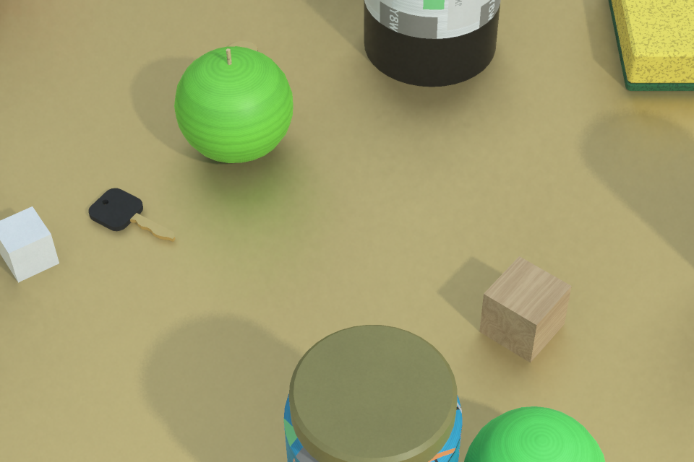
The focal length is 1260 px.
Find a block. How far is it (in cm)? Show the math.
Location: (27, 245)
Opposite edges: (12, 215), (39, 272)
Size in the image = sqrt((39 - 12)^2 + (272 - 215)^2) = 63 px
Physical size ≈ 3.6 cm
Distance from the camera = focal length * physical size / size in the image = 1260 * 3.6 / 63 = 72.0 cm
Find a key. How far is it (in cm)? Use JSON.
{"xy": [124, 214], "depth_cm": 73.5}
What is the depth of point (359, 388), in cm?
52.5
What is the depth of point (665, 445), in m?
0.631
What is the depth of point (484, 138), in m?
0.778
